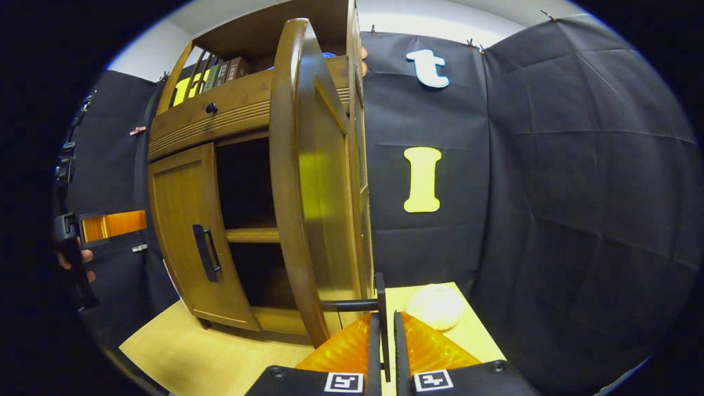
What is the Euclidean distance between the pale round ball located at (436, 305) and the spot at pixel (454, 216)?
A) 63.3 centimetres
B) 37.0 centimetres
A
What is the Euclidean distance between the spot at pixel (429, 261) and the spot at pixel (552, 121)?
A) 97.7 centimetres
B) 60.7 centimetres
A
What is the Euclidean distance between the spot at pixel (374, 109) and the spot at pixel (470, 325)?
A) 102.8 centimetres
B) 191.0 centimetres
A
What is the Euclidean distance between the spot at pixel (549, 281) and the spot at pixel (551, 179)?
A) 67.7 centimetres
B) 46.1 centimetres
B
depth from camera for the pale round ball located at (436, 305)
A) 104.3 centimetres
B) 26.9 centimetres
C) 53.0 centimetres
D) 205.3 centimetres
C
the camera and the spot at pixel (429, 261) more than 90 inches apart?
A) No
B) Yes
A
